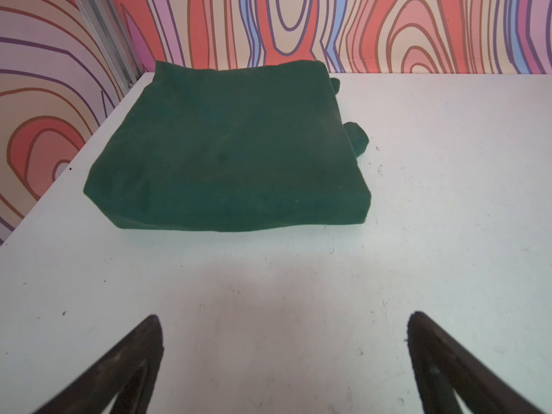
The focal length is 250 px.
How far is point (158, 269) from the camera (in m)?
0.19
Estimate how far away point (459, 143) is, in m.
0.27
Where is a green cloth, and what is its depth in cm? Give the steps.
Position in the image: (227, 152)
Opposite edges: (105, 146), (351, 145)
Apparent span = √((351 − 105)² + (146 − 145)²) = 246 px
Physical span ≈ 21.1 cm
Distance = focal length × physical span / apparent span = 250 × 21.1 / 246 = 21.4 cm
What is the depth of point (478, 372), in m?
0.07
